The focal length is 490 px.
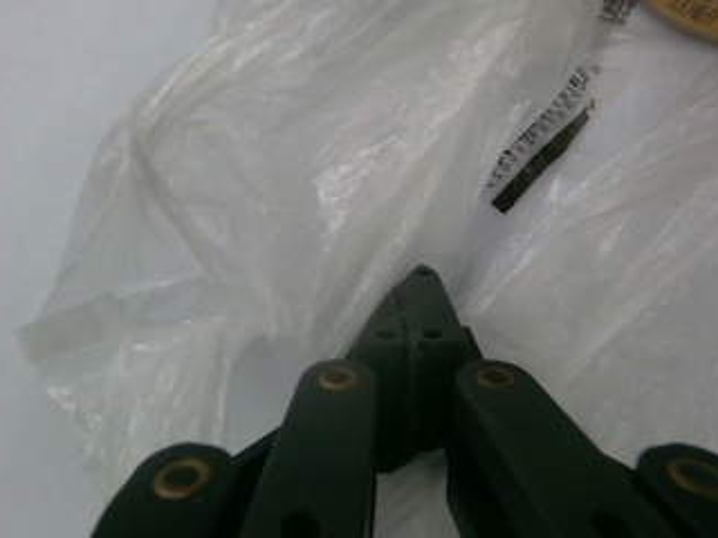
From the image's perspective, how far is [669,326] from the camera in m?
0.11

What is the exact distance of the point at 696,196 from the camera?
0.11 m

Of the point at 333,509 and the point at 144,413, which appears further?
the point at 144,413

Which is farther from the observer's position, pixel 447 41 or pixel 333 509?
pixel 447 41

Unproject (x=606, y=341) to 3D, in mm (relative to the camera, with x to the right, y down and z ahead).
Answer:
(55, 16, 109)

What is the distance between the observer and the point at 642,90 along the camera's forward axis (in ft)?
0.38

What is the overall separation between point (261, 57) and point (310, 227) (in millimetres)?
45

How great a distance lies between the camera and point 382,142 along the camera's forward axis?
0.11 m

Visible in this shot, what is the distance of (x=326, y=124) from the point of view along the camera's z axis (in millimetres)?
112

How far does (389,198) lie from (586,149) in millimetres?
50

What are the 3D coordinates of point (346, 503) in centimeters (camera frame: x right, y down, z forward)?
(-0.1, 2.4, 5.0)

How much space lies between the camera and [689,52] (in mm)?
115

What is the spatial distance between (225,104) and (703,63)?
11.1 centimetres

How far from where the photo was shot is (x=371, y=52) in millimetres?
113

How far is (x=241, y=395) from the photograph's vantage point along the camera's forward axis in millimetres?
98

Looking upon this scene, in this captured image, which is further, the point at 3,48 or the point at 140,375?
the point at 3,48
